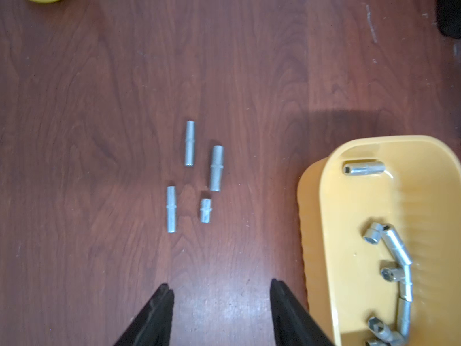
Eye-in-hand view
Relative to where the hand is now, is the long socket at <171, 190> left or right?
Left
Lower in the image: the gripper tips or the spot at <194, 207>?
The gripper tips
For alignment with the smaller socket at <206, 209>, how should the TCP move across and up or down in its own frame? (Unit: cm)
2.1 centimeters to the left, 4.0 centimeters down
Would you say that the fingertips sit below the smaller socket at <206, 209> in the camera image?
Yes
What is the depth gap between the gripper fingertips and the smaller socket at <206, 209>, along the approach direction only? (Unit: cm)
11.1 centimeters
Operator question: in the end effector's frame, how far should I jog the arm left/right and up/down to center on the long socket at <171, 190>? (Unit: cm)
5.8 centimeters to the left, 2.1 centimeters down
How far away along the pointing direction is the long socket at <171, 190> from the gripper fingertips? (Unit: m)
0.119 meters
